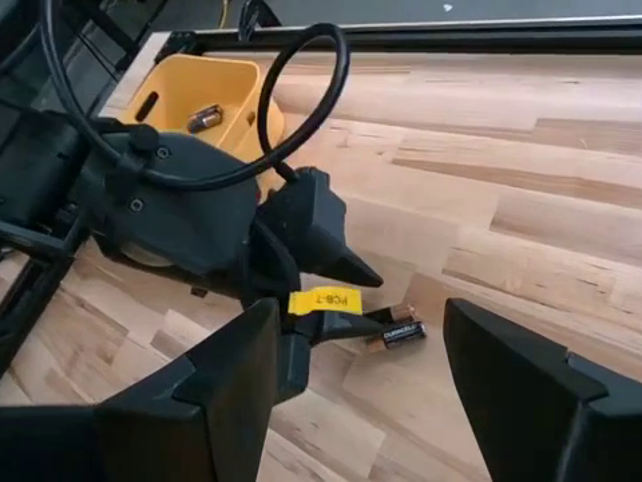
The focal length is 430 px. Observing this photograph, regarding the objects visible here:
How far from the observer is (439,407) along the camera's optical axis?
317 mm

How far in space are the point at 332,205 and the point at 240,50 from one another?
0.466m

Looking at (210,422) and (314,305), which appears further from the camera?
(314,305)

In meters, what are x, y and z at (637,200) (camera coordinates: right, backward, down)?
(0.232, -0.313, -0.030)

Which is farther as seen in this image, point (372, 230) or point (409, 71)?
point (409, 71)

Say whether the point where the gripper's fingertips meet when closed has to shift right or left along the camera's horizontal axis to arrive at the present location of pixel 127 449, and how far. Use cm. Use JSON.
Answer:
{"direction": "left", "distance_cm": 3.0}

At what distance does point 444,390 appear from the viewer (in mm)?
320

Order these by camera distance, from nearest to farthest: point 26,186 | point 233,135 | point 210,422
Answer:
point 210,422 → point 26,186 → point 233,135

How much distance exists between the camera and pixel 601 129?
34.7cm

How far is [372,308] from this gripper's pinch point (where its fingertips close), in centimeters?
27.0

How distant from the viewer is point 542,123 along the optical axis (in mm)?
372

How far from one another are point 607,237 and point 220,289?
0.915 feet

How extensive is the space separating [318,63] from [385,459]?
0.448 m

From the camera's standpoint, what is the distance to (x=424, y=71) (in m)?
0.458

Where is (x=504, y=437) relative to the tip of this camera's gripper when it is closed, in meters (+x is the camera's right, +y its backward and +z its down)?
(0.021, 0.031, 0.017)

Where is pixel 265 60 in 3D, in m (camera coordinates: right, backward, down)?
(-0.076, -0.602, -0.249)

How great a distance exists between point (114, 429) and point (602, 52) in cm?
46.3

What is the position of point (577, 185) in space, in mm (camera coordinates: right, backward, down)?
(202, -337, -44)

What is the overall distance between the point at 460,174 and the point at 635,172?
0.131 m

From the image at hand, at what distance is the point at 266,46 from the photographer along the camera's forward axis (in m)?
0.605

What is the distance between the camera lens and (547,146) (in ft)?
1.187

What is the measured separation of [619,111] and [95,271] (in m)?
0.607

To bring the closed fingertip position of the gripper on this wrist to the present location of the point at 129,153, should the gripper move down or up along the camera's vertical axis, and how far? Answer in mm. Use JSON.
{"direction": "up", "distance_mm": 59}

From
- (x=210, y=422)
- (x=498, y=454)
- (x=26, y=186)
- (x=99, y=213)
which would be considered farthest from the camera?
(x=26, y=186)

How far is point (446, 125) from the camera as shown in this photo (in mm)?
418

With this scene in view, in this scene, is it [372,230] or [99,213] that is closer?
[99,213]

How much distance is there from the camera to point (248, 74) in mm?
490
